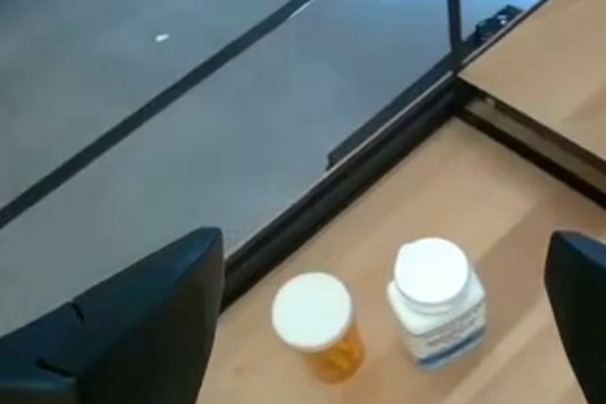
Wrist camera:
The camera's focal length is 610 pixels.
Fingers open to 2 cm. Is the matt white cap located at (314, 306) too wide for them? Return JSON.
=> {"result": true}
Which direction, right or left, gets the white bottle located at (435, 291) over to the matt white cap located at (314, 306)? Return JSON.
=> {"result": "left"}
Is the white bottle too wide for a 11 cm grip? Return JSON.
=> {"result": false}
